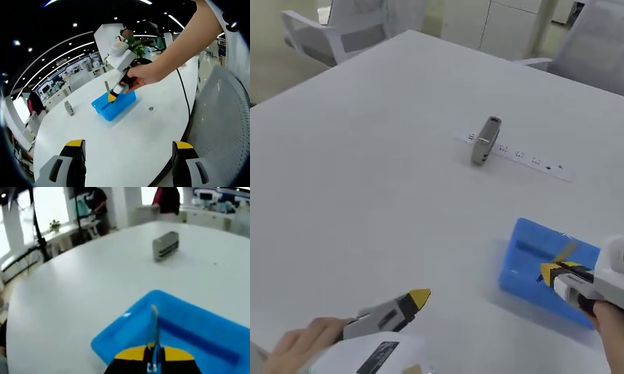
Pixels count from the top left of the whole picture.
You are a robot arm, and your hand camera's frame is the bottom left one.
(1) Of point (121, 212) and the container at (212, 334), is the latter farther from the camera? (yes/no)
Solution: No
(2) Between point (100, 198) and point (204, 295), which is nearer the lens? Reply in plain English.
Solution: Point (204, 295) is closest.
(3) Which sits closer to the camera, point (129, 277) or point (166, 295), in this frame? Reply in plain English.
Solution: I'd say point (166, 295).
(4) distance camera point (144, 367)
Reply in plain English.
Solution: I'd estimate 6.8cm.
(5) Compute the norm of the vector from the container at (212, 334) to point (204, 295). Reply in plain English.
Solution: Estimated: 11.4cm.
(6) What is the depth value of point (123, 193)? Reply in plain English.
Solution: 308.3cm, roughly.
